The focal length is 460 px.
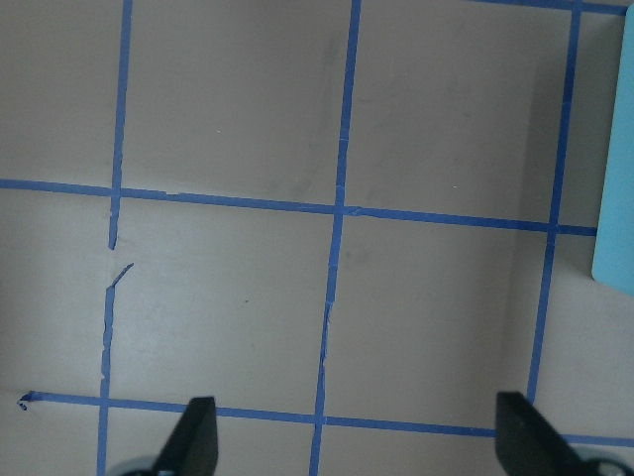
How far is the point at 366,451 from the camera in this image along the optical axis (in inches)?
20.75

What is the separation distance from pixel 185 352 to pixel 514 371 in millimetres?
374

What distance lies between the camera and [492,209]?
506mm

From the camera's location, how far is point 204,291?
20.19 inches

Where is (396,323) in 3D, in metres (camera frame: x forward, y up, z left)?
(0.516, -0.100, -0.083)

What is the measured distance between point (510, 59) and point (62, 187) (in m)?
0.508

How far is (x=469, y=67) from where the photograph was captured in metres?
0.494

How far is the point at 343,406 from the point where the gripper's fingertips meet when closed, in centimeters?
38.8

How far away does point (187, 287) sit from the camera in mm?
512

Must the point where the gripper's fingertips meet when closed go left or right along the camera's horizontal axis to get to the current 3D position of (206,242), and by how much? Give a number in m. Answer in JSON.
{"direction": "left", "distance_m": 0.140}

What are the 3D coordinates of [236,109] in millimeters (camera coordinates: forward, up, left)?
(497, 136, 94)

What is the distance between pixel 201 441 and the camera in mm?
127

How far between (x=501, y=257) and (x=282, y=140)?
0.275m

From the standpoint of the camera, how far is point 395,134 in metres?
0.499

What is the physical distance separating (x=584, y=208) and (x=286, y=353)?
0.369 meters

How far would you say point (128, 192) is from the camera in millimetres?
504

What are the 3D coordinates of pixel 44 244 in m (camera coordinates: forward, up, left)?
(0.508, -0.011, 0.310)

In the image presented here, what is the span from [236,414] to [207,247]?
19.4 cm

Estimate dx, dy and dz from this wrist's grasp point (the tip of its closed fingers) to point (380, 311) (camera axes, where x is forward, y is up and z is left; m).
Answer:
(0.355, -0.026, -0.054)

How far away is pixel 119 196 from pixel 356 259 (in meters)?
0.270

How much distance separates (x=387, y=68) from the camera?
49.4 centimetres

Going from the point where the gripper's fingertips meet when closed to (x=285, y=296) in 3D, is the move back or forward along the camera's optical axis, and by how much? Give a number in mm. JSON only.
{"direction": "forward", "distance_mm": 354}
